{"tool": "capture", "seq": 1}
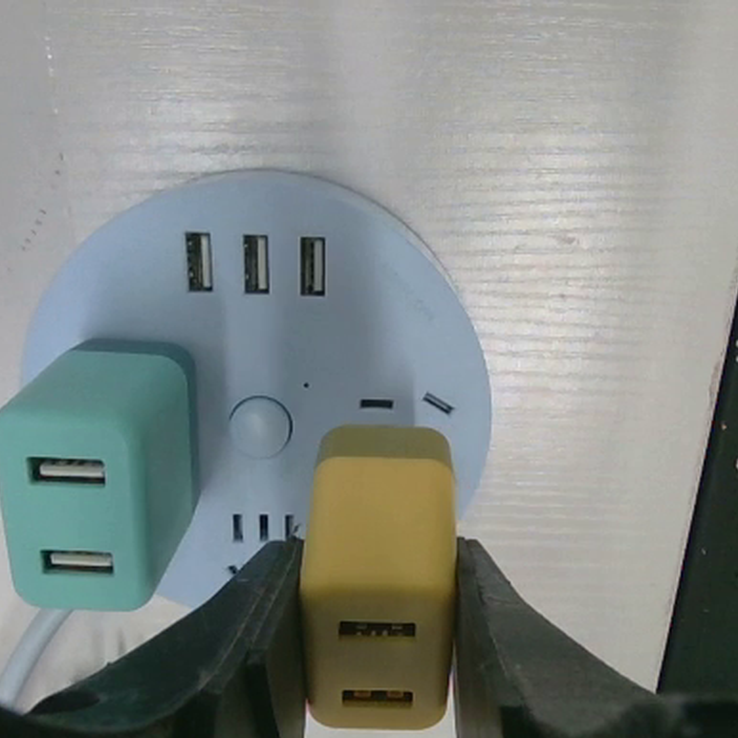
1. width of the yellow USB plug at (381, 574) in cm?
2.4 cm
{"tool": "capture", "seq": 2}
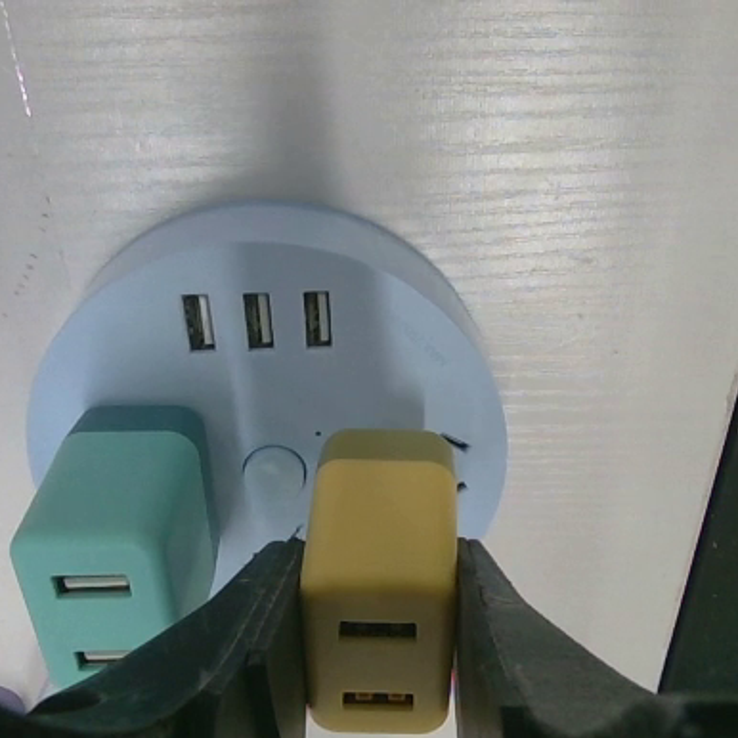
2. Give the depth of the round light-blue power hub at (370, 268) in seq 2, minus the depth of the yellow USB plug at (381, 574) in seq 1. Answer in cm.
2.9 cm
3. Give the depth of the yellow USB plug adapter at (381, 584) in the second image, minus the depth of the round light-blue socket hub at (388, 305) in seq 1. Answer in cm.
-4.5 cm
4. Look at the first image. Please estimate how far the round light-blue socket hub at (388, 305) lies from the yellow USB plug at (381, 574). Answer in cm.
6.8 cm
